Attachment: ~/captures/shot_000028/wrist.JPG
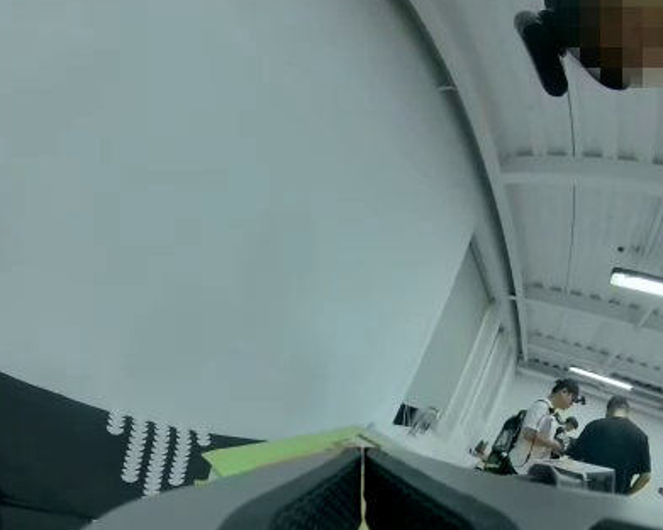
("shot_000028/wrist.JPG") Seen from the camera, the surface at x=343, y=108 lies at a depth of 0.98 metres.
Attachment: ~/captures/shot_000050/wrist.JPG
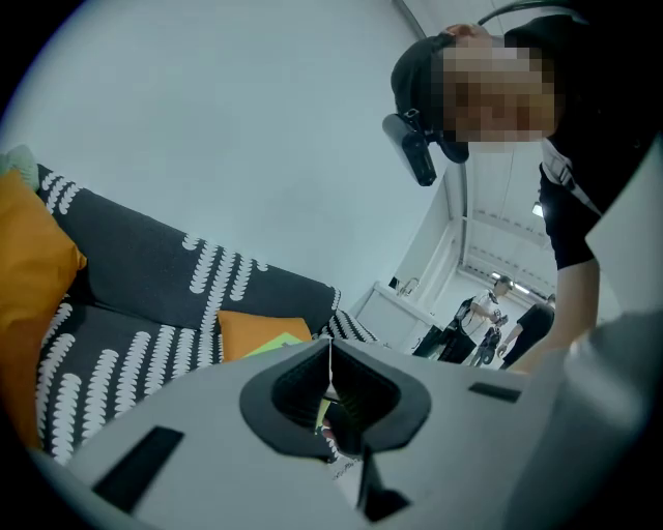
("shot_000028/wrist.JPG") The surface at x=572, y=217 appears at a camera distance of 1.67 metres.
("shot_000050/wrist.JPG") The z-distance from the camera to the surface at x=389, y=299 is 1.18 metres.
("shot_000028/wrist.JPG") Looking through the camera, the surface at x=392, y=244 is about 1.23 metres away.
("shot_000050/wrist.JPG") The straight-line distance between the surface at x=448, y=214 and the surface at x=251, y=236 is 3.20 metres.
